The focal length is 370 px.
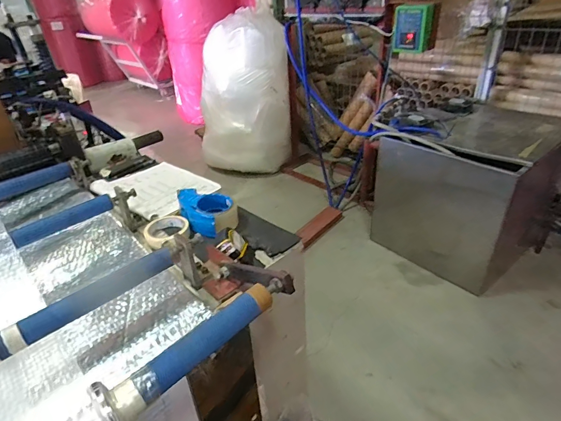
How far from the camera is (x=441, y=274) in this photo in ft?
5.692

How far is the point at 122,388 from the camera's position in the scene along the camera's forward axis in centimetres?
39.4

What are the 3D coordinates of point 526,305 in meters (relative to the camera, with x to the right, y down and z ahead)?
(0.990, 0.385, 1.521)

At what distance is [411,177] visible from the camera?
1.621 meters

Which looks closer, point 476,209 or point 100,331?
point 100,331

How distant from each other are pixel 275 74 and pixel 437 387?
189.7 centimetres

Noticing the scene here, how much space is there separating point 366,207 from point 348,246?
38.9 centimetres

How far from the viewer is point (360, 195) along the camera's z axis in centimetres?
214.5

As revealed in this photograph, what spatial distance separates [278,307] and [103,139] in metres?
0.904

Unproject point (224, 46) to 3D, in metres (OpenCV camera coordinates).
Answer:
(-0.356, -1.040, 2.319)

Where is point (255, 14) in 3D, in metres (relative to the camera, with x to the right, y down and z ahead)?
(-0.168, -1.315, 2.461)

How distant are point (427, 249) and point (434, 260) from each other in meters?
0.061

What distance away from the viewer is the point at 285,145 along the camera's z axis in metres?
2.642

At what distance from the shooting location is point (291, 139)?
2.714m

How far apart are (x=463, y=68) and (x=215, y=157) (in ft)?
5.358

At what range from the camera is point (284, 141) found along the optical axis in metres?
2.631

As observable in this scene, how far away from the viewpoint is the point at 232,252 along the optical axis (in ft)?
2.209

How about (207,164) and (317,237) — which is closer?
(317,237)

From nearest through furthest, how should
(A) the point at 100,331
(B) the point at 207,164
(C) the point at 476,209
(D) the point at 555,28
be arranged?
(A) the point at 100,331, (C) the point at 476,209, (D) the point at 555,28, (B) the point at 207,164

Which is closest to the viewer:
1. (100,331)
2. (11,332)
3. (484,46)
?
(11,332)

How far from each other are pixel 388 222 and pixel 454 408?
33.46 inches

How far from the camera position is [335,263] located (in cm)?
179.9

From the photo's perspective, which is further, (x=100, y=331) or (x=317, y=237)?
(x=317, y=237)
